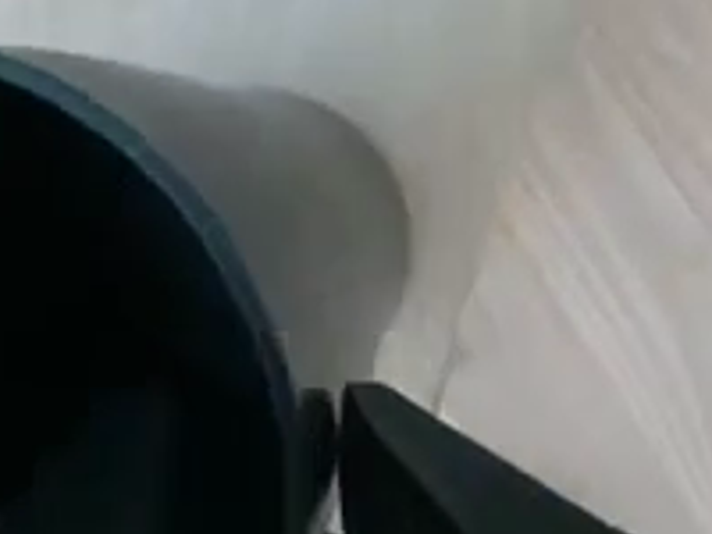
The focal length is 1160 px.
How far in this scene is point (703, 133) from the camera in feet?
1.164

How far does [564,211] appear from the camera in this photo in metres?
0.364

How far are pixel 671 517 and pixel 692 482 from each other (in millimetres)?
13

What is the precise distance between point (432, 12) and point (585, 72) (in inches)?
5.94

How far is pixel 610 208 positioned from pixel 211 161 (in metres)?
0.269

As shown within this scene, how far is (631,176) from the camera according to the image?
1.180 feet

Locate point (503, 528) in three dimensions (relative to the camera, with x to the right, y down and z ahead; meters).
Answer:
(0.009, 0.017, 0.078)

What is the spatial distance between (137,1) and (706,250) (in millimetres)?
205

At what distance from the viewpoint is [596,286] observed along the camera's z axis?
36.8 cm

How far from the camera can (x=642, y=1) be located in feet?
1.150

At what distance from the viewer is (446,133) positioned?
21.9 cm

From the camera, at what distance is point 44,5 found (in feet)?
0.738

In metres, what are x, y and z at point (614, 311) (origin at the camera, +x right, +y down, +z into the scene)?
(0.076, 0.013, 0.368)

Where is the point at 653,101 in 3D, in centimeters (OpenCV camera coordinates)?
(8.5, -4.9, 35.5)

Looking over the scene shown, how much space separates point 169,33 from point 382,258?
69 mm

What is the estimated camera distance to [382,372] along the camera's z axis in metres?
0.229

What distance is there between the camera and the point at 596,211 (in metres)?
0.363
